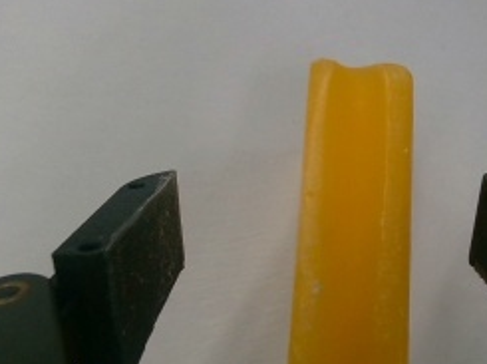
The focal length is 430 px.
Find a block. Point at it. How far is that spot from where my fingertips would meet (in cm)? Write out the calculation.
Where the fingertips would meet: at (319, 192), depth ≈ 10.8 cm
Block: at (354, 271), depth ≈ 10.6 cm
Forward = object depth − fingertip depth = 10.6 − 10.8 = -0.2 cm
Right of the fingertips ≈ 0.9 cm
Down from the fingertips ≈ 1.9 cm
Distance = √(forward² + right² + down²) = √((-0.2)² + 0.9² + 1.9²) = 2.1 cm
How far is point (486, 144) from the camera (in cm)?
18.7
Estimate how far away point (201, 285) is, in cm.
17.4
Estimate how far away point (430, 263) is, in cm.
17.6
